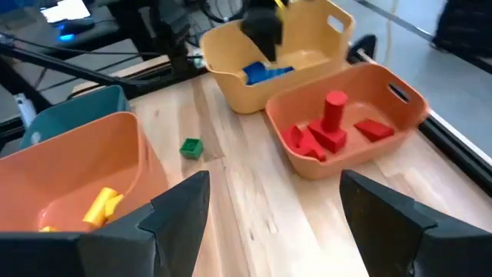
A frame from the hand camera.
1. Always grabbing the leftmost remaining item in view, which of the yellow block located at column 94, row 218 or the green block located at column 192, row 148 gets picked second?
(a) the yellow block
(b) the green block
(b) the green block
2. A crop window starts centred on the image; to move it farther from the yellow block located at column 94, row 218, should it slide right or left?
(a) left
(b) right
(b) right
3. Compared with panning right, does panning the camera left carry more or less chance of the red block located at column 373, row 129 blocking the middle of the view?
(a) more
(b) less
(b) less
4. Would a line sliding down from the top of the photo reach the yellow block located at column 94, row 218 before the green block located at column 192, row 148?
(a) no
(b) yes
(a) no
